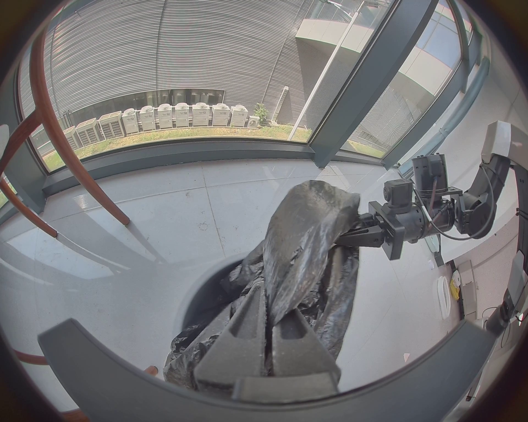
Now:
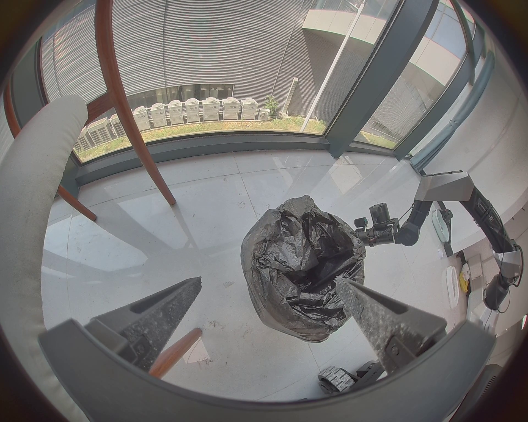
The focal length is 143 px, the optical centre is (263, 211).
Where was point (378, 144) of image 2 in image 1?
[366, 154]
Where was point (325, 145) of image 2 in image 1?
[309, 154]
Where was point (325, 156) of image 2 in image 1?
[309, 166]
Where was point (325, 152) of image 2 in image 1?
[309, 161]
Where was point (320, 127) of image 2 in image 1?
[307, 136]
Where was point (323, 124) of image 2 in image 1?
[311, 133]
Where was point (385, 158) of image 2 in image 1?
[373, 167]
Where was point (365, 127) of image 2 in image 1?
[353, 136]
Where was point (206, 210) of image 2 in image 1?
[162, 232]
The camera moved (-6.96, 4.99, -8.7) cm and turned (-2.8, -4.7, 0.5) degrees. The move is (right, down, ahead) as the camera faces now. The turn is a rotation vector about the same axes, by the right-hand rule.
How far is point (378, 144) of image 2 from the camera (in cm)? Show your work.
Same point in image 1: (366, 154)
Lens distortion: too large to triangulate
Depth by eye ≈ 118.6 cm
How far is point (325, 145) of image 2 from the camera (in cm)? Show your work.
Same point in image 1: (309, 154)
Lens distortion: too large to triangulate
Depth by eye ≈ 84.2 cm
